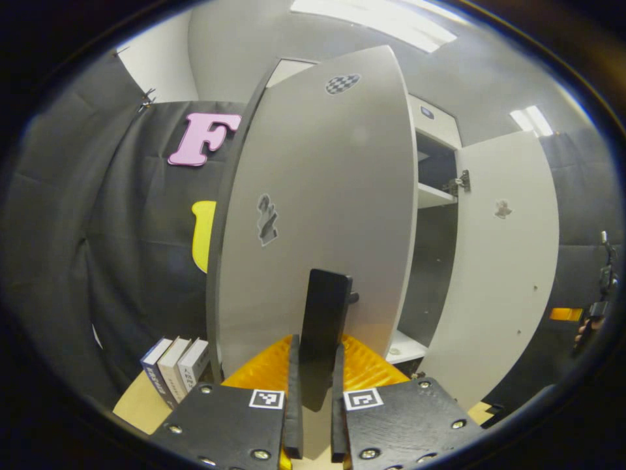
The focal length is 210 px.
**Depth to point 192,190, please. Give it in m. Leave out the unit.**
0.573

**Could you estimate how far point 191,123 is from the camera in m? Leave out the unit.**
0.584

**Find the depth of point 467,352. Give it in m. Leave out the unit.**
0.207

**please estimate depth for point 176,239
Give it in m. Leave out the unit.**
0.545

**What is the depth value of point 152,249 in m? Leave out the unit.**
0.521

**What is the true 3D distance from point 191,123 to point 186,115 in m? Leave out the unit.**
0.061

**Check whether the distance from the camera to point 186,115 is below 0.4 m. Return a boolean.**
False

